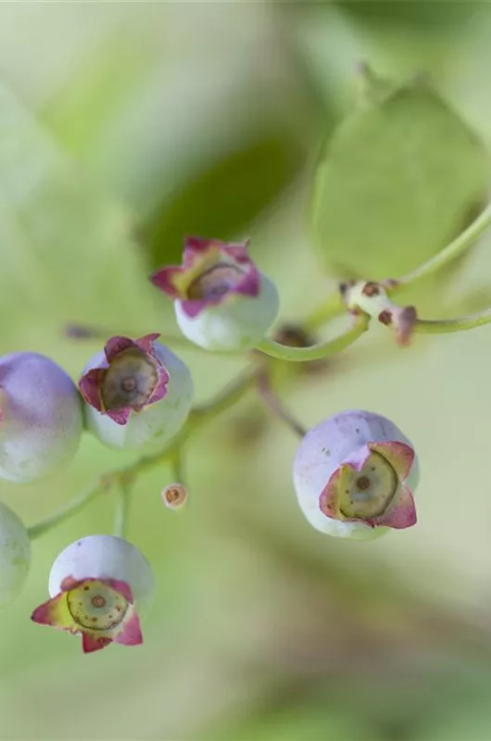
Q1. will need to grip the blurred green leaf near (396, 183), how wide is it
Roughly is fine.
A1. 16 mm

